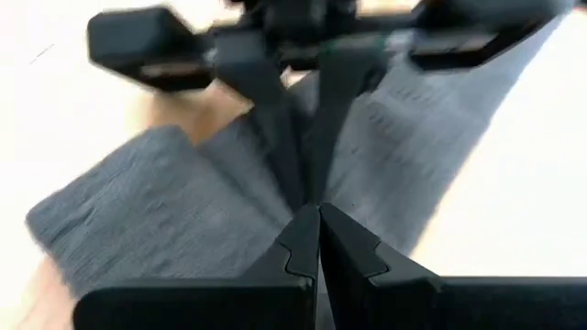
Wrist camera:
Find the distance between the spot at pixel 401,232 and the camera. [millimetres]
156
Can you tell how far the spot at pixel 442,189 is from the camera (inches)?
7
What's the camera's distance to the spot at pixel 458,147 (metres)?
0.20
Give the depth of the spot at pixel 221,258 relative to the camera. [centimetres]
13
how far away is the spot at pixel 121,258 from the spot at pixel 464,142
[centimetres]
22
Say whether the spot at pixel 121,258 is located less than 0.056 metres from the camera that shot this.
no
